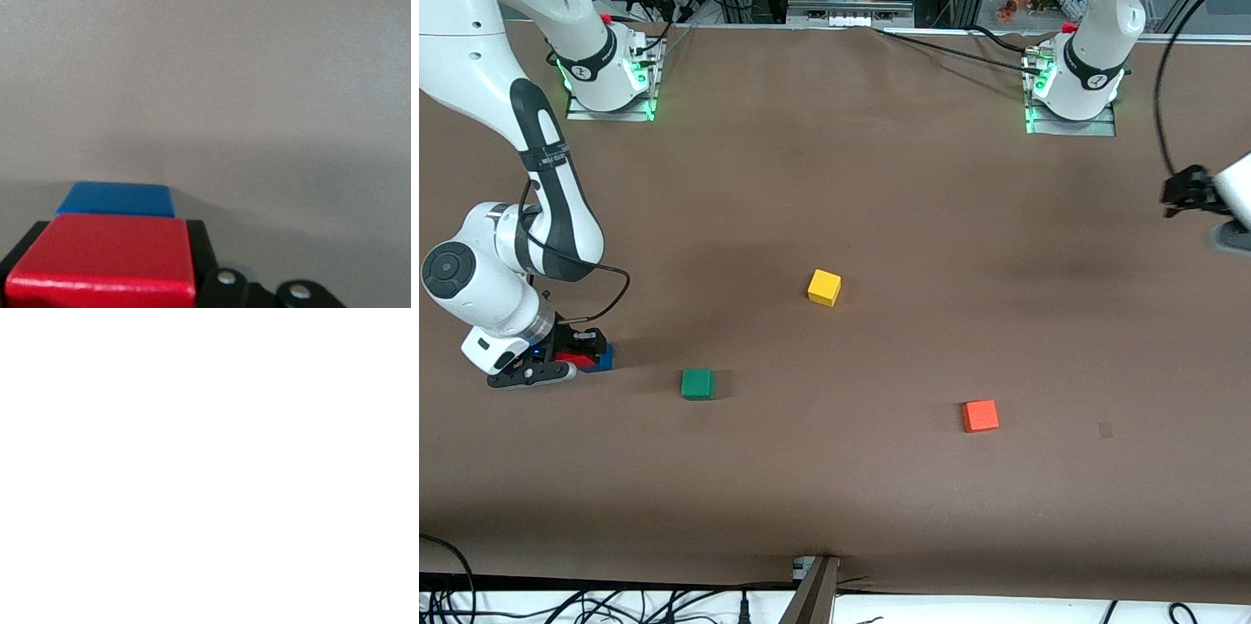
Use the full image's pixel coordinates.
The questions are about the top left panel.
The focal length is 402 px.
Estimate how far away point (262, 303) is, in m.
0.110
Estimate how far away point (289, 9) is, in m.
0.206
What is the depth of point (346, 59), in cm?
20.6
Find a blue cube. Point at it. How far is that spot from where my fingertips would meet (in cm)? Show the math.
Where the fingertips would meet: pixel (121, 243), depth ≈ 16.4 cm
Blue cube: pixel (117, 200), depth ≈ 17.8 cm
Ahead = object depth − fingertip depth = 17.8 − 16.4 = 1.4 cm
Right of the fingertips ≈ -0.3 cm
Down from the fingertips ≈ -1.4 cm
Straight-line distance = √(ahead² + right² + down²) = √(1.4² + (-0.3)² + (-1.4)²) = 2.0 cm
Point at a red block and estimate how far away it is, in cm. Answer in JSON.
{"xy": [98, 275], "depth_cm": 11.0}
